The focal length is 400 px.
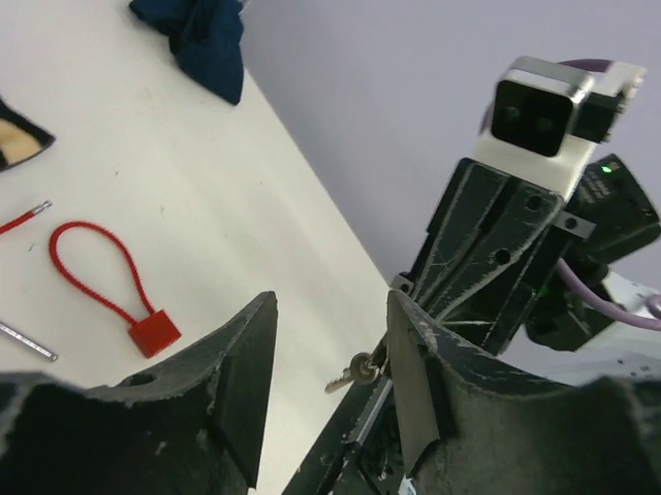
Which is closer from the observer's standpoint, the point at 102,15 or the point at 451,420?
the point at 451,420

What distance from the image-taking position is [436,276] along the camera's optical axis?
202 millimetres

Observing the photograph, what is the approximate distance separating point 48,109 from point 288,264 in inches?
12.65

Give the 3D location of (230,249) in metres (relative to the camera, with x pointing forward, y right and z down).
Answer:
(0.494, -0.130, 0.003)

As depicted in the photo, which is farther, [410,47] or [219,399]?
[410,47]

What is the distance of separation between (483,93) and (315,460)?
0.595 m

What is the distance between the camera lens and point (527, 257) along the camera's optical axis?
0.692 feet

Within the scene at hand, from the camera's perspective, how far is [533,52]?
61.2 centimetres

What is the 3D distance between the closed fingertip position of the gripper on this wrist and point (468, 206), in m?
0.107

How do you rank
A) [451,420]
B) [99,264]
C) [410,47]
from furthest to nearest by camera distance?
[410,47] > [99,264] > [451,420]

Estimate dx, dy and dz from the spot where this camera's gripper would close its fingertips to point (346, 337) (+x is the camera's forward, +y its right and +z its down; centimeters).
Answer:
(43.7, 1.6, 11.3)

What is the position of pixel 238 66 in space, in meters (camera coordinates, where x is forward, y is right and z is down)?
(0.628, -0.155, -0.283)

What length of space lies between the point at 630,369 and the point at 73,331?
1.832 feet

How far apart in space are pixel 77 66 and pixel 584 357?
68.2 centimetres

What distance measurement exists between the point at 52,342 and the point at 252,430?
0.275 metres

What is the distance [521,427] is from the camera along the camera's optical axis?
0.047 m

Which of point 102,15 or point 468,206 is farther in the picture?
point 102,15

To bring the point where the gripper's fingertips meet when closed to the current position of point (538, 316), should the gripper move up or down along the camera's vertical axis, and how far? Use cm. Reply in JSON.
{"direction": "down", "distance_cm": 3.4}

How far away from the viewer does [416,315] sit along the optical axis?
11.5 centimetres

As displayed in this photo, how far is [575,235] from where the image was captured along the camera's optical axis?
21.0 centimetres

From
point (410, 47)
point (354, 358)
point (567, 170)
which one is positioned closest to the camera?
point (354, 358)

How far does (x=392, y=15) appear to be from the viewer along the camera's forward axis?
680 mm

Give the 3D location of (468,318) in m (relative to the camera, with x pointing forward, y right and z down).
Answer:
(0.218, 0.071, 0.039)

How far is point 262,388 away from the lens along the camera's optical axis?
0.387 ft

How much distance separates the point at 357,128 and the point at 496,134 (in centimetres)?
56.0

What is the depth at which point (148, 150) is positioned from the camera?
468 millimetres

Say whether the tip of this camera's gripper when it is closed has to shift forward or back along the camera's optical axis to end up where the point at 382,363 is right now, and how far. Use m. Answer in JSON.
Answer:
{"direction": "forward", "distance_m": 0.029}
